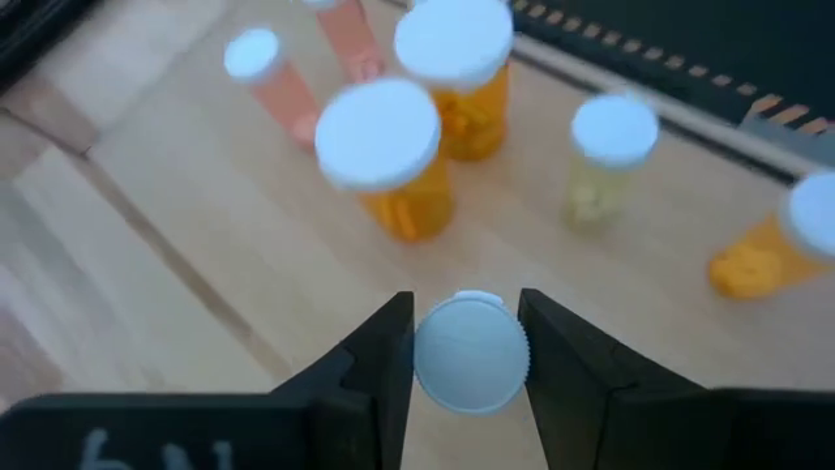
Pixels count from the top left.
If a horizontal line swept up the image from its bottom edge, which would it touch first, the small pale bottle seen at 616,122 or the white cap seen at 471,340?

the white cap

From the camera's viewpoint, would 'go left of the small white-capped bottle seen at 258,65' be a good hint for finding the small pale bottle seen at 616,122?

no

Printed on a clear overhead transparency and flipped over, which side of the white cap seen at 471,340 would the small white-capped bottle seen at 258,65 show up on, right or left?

right

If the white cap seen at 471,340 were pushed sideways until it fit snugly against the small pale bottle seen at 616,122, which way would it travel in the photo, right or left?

right

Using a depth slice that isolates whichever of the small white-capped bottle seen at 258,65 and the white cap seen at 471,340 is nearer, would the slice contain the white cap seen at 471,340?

yes

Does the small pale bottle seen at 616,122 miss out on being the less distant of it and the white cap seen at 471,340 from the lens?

yes

